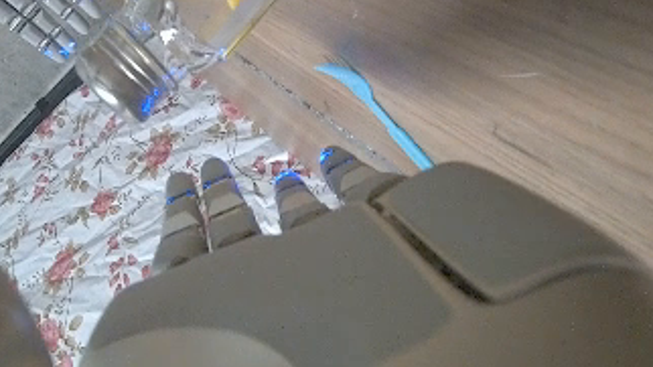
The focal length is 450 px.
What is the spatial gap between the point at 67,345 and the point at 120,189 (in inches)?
9.16

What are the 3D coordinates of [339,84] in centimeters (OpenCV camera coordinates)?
(0.6, -5.7, 28.4)

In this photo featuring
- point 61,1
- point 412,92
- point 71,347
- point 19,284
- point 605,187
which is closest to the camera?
point 605,187

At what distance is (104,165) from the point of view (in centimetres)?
75.0

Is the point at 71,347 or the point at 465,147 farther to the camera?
the point at 71,347

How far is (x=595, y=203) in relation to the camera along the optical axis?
195mm

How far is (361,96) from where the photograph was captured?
26.9 cm

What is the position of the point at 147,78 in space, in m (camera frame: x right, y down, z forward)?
(-0.064, -0.034, 0.149)

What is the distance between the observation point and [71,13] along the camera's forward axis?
39.1 cm

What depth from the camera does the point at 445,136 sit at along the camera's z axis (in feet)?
0.790

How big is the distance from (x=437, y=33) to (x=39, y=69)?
942 millimetres

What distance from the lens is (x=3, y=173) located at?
0.815 metres

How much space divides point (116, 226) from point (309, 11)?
594 millimetres

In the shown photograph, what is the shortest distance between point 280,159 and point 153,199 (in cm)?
21.9

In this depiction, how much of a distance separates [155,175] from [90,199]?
133 mm

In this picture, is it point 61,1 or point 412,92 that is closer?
point 412,92

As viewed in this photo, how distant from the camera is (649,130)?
5.66 inches

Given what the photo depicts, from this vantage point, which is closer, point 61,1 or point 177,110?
point 61,1

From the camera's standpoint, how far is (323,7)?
0.712 ft

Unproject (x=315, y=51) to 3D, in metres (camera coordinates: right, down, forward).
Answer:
(-0.008, -0.073, 0.271)

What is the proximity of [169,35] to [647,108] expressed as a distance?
138 mm

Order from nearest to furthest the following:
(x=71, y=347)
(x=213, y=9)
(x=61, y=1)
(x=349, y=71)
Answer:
1. (x=213, y=9)
2. (x=349, y=71)
3. (x=61, y=1)
4. (x=71, y=347)

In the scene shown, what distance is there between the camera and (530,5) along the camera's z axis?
13.2 cm
